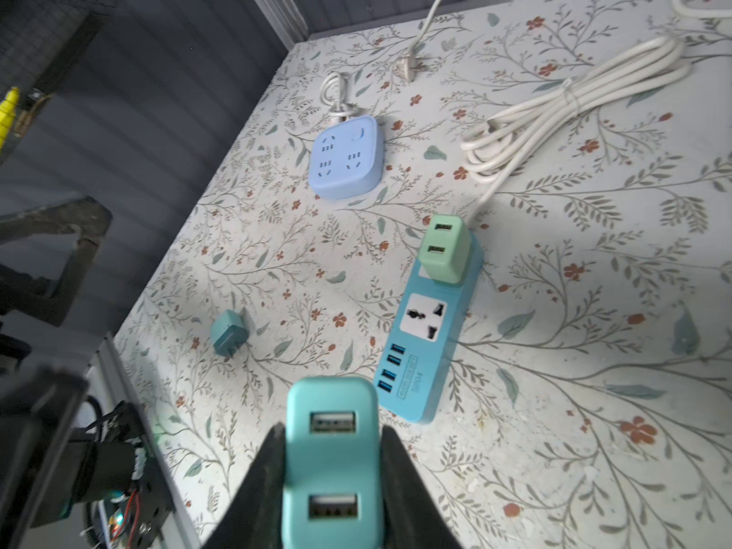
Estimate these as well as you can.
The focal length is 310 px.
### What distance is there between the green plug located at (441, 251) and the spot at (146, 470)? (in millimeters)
The straight-line distance between the green plug located at (441, 251) and the spot at (146, 470) is 465 millimetres.

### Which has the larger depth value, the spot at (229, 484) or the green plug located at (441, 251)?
Of the spot at (229, 484) and the green plug located at (441, 251), the more distant from the viewpoint is the spot at (229, 484).

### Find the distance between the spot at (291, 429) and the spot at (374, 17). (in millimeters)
The segment joining the spot at (291, 429) and the spot at (374, 17) has a length of 693 millimetres.

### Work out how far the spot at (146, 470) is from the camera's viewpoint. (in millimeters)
The camera sees the spot at (146, 470) at a depth of 391 millimetres.

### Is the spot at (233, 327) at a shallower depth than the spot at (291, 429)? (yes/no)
No

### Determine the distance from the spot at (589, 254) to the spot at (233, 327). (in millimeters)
Between the spot at (589, 254) and the spot at (233, 327), the distance is 380 millimetres.

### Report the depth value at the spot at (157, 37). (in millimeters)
The distance between the lens and the spot at (157, 37) is 506 millimetres.

